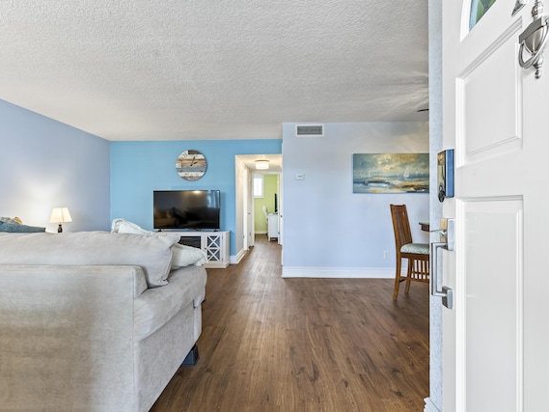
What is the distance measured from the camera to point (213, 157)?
5338 mm

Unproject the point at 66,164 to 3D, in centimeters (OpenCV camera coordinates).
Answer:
(-307, -61, 430)

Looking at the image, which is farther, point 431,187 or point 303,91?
point 303,91

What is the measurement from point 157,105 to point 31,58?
4.14ft

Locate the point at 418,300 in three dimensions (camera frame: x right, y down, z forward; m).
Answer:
(1.61, 1.06, 3.25)

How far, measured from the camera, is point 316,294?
349 centimetres

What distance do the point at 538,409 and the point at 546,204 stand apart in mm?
359

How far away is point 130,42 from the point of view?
7.10ft

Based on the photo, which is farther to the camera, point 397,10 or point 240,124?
point 240,124

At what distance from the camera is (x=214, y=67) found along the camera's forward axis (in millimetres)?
2548

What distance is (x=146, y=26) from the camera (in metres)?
1.98

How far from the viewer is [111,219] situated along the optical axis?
5.44 m

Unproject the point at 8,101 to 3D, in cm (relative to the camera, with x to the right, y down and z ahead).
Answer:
(-305, -119, 334)

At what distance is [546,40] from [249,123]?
13.1 feet

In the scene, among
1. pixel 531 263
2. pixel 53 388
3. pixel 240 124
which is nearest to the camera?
pixel 531 263

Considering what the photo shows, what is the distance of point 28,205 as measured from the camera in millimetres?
3656

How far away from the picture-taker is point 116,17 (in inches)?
74.3

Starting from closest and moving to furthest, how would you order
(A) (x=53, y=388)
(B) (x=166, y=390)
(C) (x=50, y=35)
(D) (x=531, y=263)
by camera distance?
(D) (x=531, y=263) → (A) (x=53, y=388) → (B) (x=166, y=390) → (C) (x=50, y=35)

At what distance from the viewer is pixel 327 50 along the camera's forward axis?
2312mm

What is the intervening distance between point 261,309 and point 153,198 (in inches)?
129

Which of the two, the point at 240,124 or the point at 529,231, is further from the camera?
the point at 240,124

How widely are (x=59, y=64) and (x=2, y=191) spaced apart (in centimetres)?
183

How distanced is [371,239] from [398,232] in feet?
3.19
